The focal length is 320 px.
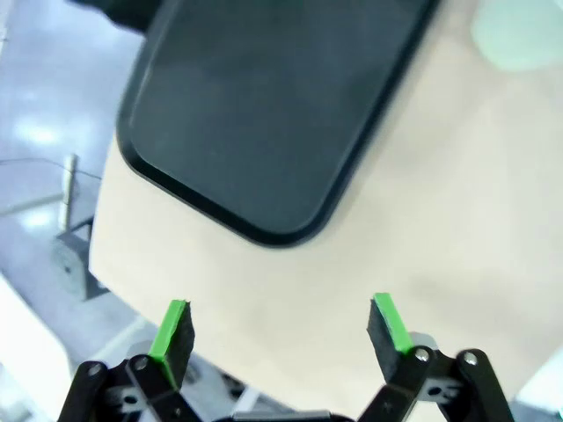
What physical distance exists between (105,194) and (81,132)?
1411mm

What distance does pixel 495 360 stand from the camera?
0.893 ft

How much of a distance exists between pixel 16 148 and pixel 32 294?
123.6cm

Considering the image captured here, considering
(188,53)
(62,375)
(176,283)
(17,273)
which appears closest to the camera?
(188,53)

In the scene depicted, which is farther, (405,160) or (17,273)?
(17,273)

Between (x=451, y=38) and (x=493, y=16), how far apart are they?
5.6 cm

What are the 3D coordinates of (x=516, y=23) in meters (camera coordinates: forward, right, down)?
(0.196, 0.220, -0.181)

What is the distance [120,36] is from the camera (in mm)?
1232

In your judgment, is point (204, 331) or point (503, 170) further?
point (204, 331)

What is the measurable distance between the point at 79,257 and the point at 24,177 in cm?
123.8

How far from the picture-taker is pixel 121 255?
0.383 m

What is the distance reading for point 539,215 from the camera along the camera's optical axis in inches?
9.06

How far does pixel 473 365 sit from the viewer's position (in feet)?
0.266

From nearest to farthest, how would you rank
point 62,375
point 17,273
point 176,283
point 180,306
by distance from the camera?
1. point 180,306
2. point 176,283
3. point 62,375
4. point 17,273

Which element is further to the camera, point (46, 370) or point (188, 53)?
point (46, 370)

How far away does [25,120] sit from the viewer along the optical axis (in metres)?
1.572

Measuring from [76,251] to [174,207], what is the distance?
1.040 m

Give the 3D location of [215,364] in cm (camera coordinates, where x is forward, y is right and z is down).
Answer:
(38.4, -8.7, 19.5)

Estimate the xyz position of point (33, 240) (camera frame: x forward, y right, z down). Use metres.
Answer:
(1.830, -1.807, 0.174)

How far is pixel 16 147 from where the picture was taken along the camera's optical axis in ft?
5.448

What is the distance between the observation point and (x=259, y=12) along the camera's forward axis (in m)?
0.262

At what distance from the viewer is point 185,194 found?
0.319 m

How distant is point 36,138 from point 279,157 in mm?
2059
